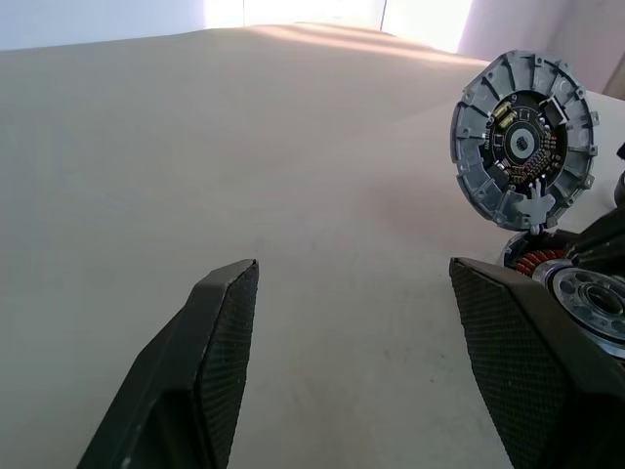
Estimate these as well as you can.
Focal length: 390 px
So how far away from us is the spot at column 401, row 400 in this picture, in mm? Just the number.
154
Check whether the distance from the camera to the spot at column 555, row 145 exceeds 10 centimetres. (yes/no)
Yes.
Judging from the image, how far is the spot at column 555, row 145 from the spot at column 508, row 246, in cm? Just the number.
6.3
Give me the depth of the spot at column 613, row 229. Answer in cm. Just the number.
15.8
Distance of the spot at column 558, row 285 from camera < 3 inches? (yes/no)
No.
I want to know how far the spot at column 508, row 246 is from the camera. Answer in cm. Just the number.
20.1
